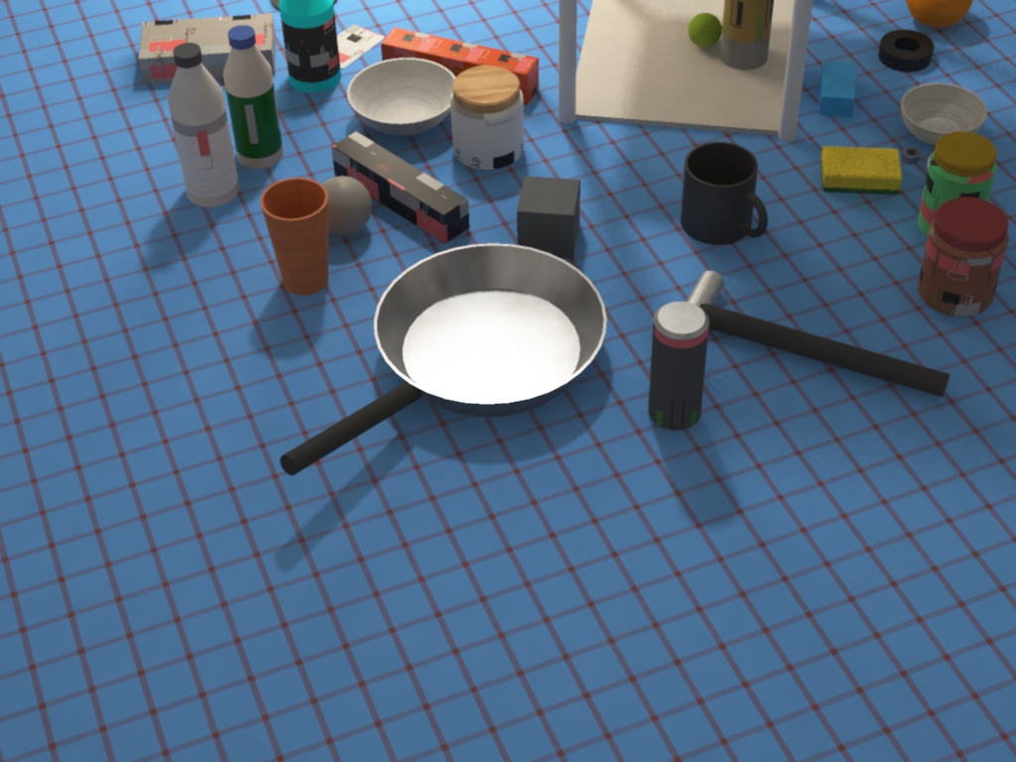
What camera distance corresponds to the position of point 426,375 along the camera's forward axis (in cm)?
171.1

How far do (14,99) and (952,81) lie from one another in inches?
46.10

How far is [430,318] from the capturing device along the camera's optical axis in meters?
1.771

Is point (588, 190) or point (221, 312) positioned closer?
point (221, 312)

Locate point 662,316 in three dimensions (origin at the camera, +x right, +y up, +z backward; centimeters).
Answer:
(14.7, 6.2, -157.7)

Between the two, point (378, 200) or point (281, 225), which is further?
point (378, 200)

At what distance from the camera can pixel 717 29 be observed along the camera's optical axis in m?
2.085

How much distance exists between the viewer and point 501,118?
1898 mm

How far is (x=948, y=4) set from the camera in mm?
2091

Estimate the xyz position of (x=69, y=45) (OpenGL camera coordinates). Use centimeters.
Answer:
(-57.0, 43.7, -215.6)

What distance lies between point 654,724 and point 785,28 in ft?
3.497

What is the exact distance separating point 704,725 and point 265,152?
2.955 ft

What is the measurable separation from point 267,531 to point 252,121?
0.564 metres

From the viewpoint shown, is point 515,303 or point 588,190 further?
point 588,190

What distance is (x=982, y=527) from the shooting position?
5.119 feet

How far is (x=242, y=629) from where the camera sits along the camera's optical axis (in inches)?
58.83

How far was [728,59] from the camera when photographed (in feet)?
6.802
